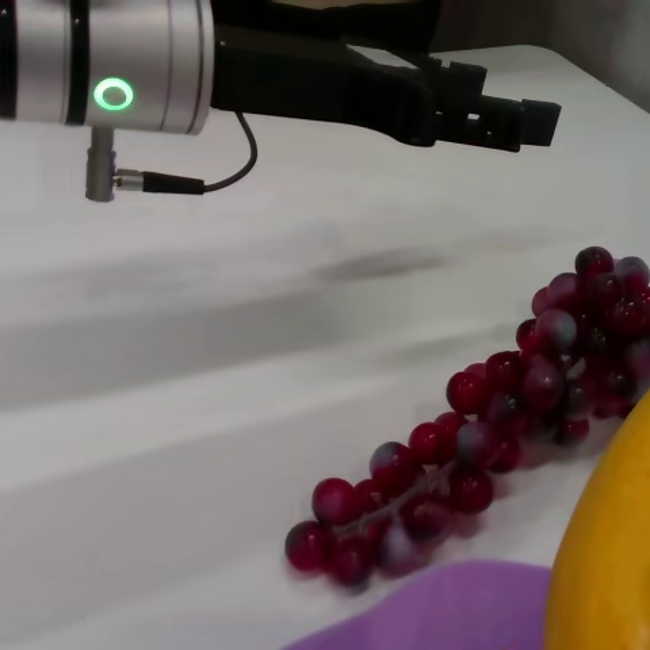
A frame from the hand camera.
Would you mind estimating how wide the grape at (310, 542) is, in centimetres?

1.7 cm.

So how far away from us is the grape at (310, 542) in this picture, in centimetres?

31.2 cm.

